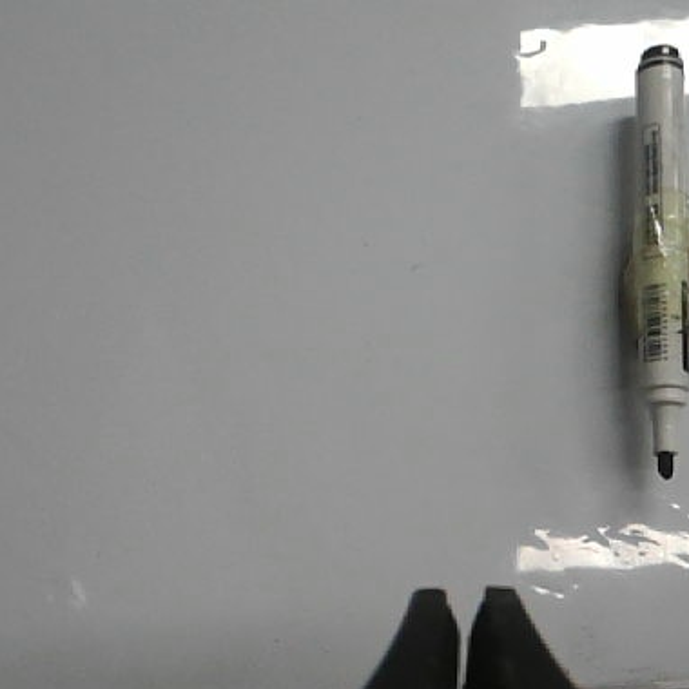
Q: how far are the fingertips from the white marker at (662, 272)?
17.6 cm

